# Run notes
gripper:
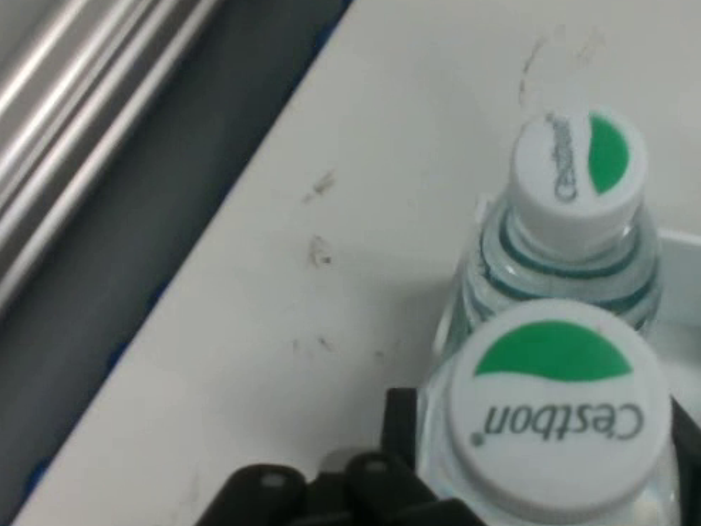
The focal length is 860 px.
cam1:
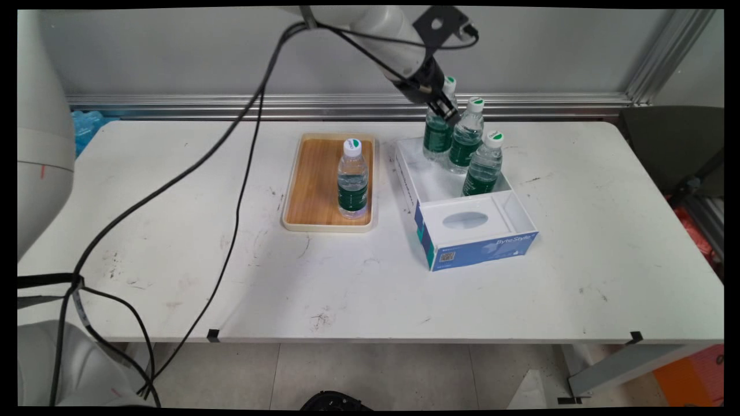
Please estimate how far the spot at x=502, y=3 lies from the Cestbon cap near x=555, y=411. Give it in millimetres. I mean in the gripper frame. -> From the spot at x=502, y=3 to the Cestbon cap near x=555, y=411 it is 346 mm.
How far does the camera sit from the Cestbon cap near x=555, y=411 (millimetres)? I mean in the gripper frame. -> Along the camera's viewing axis, the Cestbon cap near x=555, y=411 is 146 mm out.
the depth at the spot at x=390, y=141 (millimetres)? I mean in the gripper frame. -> The depth of the spot at x=390, y=141 is 425 mm.
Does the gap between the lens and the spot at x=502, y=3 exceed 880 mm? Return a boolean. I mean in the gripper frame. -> False
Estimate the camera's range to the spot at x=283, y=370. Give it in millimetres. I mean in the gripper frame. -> The range from the camera to the spot at x=283, y=370 is 388 mm.
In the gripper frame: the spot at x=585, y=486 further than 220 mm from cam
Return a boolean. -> False
